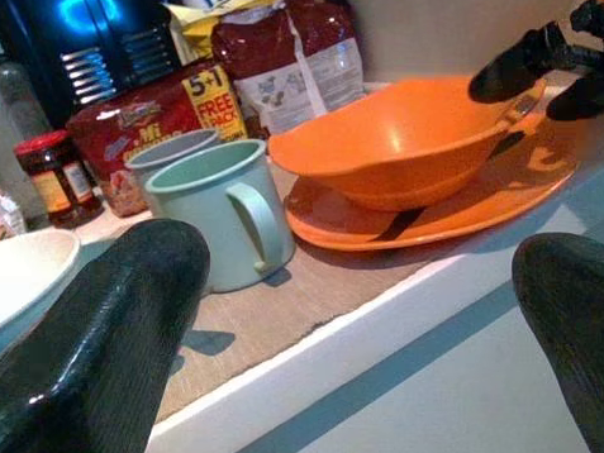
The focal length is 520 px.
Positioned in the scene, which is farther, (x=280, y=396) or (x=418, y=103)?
(x=418, y=103)

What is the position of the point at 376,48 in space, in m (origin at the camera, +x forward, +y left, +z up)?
(0.593, -0.088, 0.208)

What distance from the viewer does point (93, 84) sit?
0.681 metres

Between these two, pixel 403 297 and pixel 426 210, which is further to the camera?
pixel 426 210

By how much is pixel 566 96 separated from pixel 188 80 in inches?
15.29

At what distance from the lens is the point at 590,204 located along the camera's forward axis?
0.324 metres

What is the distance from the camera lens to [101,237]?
1.684ft

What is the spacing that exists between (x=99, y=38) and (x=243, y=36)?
0.235m

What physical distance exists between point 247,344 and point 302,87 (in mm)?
370

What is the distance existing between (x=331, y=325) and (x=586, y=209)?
18.5cm

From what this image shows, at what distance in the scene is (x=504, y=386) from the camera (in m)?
0.358

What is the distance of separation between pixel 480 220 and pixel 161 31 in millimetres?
573

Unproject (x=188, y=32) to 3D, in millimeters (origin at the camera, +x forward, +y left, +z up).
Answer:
(630, 140, 240)

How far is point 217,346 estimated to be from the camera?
283 millimetres

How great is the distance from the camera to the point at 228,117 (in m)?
0.571

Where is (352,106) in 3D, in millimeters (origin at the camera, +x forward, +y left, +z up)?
(443, -44, 103)

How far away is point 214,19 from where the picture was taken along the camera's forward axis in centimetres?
61.0

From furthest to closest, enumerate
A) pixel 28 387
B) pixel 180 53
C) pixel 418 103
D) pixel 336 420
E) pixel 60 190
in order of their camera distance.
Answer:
pixel 180 53, pixel 60 190, pixel 418 103, pixel 336 420, pixel 28 387

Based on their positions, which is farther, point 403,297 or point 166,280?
point 403,297

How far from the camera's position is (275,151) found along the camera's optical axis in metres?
0.371

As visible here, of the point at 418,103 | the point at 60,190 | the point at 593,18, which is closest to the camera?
the point at 593,18

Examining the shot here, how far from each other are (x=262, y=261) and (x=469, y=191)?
5.62 inches

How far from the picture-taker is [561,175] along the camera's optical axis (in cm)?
30.9
